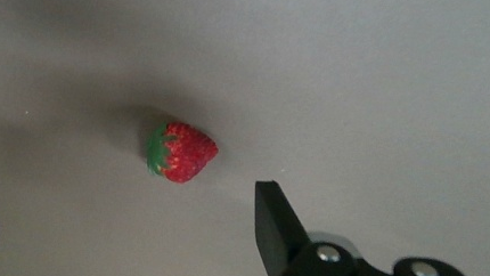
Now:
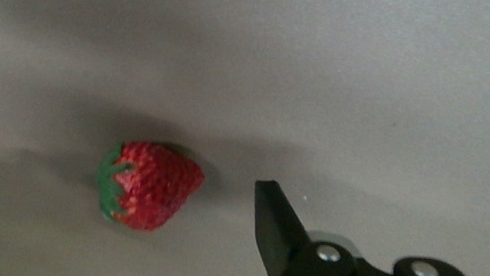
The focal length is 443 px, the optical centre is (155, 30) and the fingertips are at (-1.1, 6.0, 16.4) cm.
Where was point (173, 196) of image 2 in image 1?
[201, 160]
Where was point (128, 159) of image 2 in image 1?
[172, 132]
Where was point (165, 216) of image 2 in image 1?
[194, 172]
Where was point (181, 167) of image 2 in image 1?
[206, 141]
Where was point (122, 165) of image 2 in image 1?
[169, 136]
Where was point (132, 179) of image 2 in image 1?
[176, 146]
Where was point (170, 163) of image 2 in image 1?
[199, 138]
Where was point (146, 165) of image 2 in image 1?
[185, 138]
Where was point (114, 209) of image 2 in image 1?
[161, 165]
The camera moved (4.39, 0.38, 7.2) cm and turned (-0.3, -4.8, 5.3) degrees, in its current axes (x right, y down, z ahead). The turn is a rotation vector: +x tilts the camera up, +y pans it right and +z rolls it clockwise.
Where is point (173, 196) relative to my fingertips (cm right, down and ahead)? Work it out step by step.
In image 1: (201, 160)
Lens distortion: small
With the camera's turn undone = (201, 160) rotated by (0.3, 4.8, -5.3) degrees = (251, 153)
Shift in x = 251 − 173 = 78 px
Pixels from centre = 251 − 155 = 96 px
Depth = (focal length × move right − pixels from centre × move ahead) / shift = (443 × 4.39 − 96 × 7.2) / 78 = (1944.77 − 691.2) / 78 = 1253.57 / 78 = 16.1 cm
Right of the camera = (x − centre x) × depth / focal length = (173 − 155) × 16.1 / 443 = 0.7 cm
Down from the camera = (y − centre y) × depth / focal length = (196 − 30) × 16.1 / 443 = 6.0 cm
Offset = (right, down, depth) − fingertips = (0.7, 6.0, 16.1) − (-1.1, 6.0, 16.4) = (1.8, 0.0, -0.3) cm
Between the fingers? yes
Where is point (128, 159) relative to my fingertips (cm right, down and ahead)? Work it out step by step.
In image 1: (172, 132)
Lens distortion: small
With the camera's turn undone = (172, 132) rotated by (0.3, 4.8, -5.3) degrees = (219, 127)
Shift in x = 219 − 128 = 91 px
Pixels from centre = 219 − 155 = 64 px
Depth = (focal length × move right − pixels from centre × move ahead) / shift = (443 × 4.39 − 64 × 7.2) / 91 = (1944.77 − 460.8) / 91 = 1483.97 / 91 = 16.3 cm
Right of the camera = (x − centre x) × depth / focal length = (128 − 155) × 16.3 / 443 = -1.0 cm
Down from the camera = (y − centre y) × depth / focal length = (159 − 30) × 16.3 / 443 = 4.7 cm
Offset = (right, down, depth) − fingertips = (-1.0, 4.7, 16.3) − (-1.1, 6.0, 16.4) = (0.1, -1.3, -0.1) cm
Between the fingers? maybe
